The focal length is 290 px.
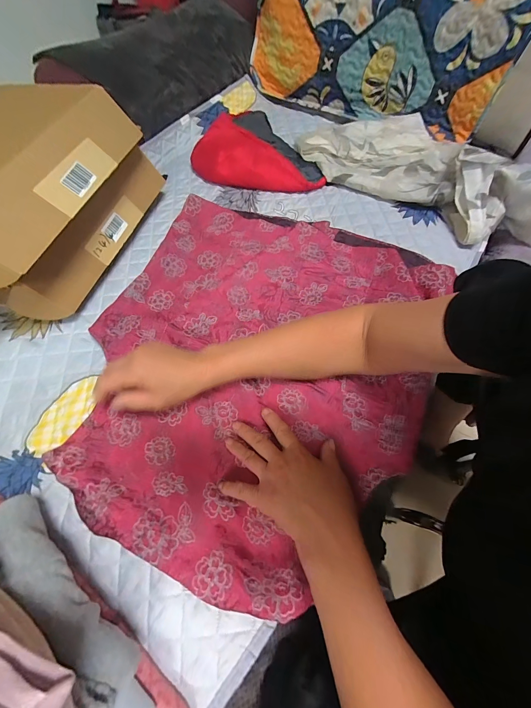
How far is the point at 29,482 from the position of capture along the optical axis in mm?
377

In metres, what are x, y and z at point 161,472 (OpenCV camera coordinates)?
(-0.137, 0.157, 0.381)

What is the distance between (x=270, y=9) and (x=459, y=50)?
54.8cm

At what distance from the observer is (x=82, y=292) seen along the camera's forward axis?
1.613 feet

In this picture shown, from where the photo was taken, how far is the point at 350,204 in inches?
24.72

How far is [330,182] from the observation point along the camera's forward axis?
654 millimetres

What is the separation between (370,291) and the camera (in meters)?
0.50

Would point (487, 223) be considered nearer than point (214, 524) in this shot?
No

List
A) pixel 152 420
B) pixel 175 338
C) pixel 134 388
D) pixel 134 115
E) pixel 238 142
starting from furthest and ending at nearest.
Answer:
pixel 134 115 > pixel 238 142 > pixel 175 338 > pixel 152 420 > pixel 134 388

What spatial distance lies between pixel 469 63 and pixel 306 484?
101.4 centimetres

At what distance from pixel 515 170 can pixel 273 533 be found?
0.76 meters

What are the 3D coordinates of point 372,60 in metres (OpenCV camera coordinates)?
(0.282, -0.776, 0.758)

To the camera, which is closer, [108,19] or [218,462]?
[218,462]

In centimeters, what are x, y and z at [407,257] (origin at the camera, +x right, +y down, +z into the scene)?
(26.8, -18.2, 54.0)

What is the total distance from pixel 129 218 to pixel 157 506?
511 millimetres

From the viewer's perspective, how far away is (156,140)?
2.376ft

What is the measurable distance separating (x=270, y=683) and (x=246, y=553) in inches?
4.42

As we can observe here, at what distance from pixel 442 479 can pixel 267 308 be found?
694 mm

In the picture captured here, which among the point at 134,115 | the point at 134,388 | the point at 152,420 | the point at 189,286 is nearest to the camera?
the point at 134,388

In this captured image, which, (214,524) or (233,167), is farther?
(233,167)

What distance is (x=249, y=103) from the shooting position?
2.754 feet

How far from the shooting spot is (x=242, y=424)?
15.36 inches

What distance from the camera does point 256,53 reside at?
0.90 meters
